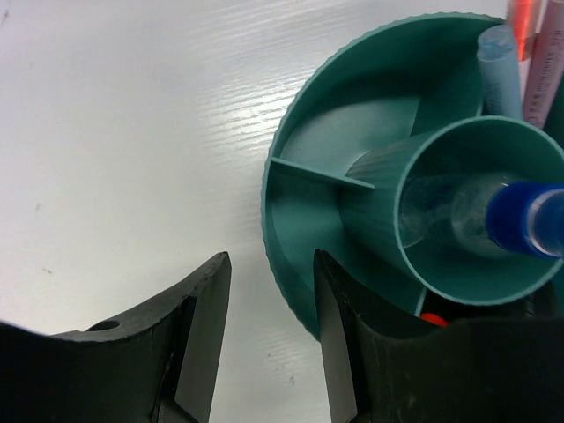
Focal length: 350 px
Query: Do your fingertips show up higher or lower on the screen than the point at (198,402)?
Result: The fingertips are higher in the shot.
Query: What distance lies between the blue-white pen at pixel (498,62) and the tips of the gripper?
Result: I estimate 11.1 centimeters.
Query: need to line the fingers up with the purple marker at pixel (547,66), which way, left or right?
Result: Easy: right.
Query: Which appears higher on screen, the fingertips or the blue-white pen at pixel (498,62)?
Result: The blue-white pen at pixel (498,62) is higher in the 2D image.
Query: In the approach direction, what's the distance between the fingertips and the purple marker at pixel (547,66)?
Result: 4.1 centimeters forward.
